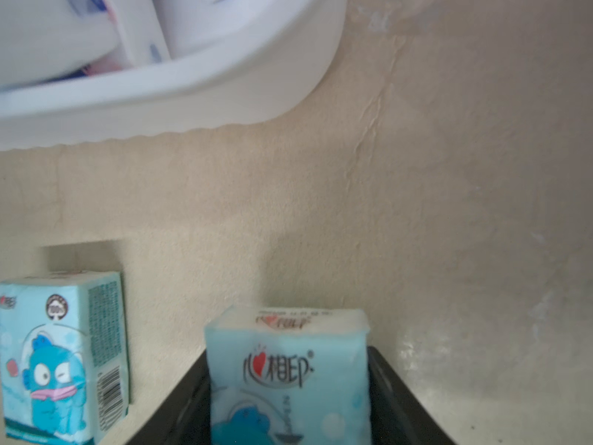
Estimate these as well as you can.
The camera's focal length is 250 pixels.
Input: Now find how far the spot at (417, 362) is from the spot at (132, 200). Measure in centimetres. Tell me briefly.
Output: roughly 15.8 cm
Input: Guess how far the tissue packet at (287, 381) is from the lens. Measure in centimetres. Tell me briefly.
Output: Around 7.4 cm.
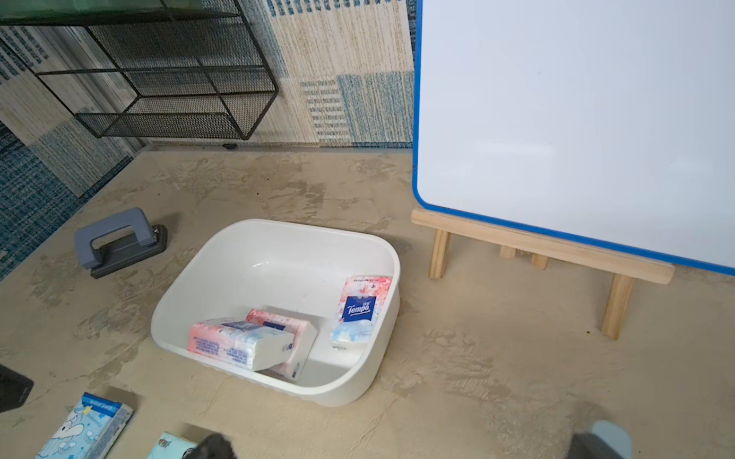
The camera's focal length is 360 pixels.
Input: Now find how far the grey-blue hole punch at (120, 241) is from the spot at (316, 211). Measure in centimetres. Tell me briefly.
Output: roughly 30.3 cm
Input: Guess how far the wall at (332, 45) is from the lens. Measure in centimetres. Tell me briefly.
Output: Around 56.2 cm.
